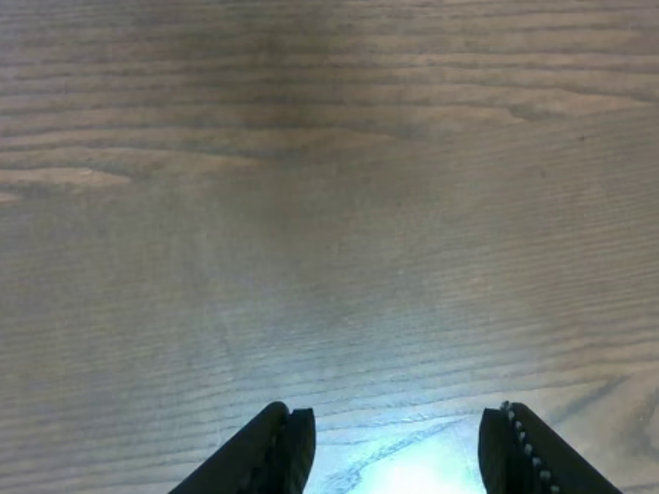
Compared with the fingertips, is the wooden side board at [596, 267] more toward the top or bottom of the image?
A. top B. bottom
A. top
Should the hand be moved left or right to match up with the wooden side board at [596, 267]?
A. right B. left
A. right
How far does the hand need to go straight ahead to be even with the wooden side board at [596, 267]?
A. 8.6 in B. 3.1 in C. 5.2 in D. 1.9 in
A. 8.6 in
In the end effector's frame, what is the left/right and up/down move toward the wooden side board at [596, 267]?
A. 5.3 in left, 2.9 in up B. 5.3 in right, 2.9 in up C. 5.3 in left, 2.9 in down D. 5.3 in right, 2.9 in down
D. 5.3 in right, 2.9 in down
